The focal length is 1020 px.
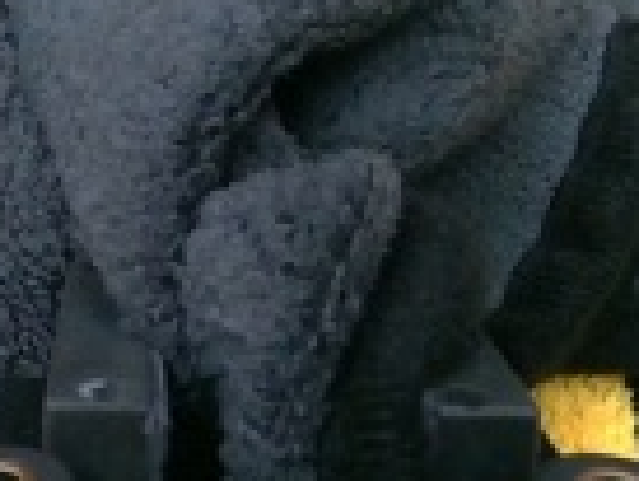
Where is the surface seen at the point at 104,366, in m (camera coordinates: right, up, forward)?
(-0.018, -0.010, 0.082)

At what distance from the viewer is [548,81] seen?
0.438 feet

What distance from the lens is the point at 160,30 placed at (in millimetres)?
92

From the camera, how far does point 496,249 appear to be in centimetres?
12.0

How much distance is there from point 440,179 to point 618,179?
0.021 metres

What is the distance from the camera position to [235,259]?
0.086 meters

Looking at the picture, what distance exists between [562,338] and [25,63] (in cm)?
6.7

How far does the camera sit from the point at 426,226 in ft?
0.302

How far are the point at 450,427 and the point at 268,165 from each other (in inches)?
1.16

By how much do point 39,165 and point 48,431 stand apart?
44mm

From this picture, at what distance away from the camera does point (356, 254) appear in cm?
8.6

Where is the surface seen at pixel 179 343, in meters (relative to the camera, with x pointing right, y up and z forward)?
(-0.012, -0.009, 0.088)

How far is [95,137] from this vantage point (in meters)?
0.094

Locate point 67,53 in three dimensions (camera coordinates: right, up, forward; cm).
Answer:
(-2.6, 2.0, 10.3)

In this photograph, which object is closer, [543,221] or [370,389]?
[370,389]

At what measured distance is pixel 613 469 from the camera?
3.14 inches

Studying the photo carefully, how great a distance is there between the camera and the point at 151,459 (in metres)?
0.077
